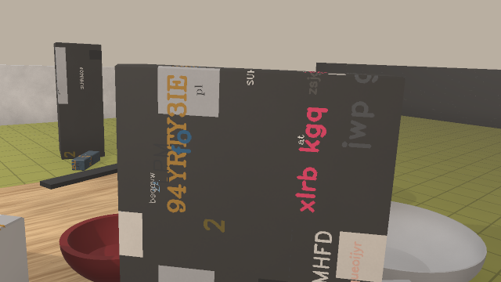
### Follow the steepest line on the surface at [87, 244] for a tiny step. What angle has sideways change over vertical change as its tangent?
Approximately 32 degrees

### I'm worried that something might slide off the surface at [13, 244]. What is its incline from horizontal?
Approximately 90 degrees

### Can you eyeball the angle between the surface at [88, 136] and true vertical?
Approximately 0 degrees

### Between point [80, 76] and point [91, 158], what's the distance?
Approximately 4.5 inches

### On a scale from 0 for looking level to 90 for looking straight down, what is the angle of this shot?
Approximately 11 degrees

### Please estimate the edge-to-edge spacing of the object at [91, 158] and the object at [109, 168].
Approximately 0.8 inches

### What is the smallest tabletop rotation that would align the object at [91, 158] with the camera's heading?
Approximately 0 degrees

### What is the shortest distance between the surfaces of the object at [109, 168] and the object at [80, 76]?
Approximately 2.4 inches

